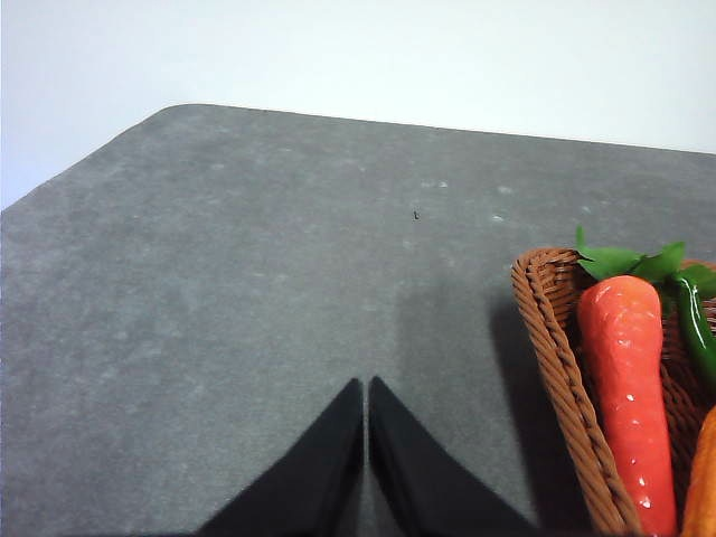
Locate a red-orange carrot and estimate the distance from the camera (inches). (621,379), 9.5 inches
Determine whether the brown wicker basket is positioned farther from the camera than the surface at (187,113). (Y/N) N
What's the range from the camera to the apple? no apple in view
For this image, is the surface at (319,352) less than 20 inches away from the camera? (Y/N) Y
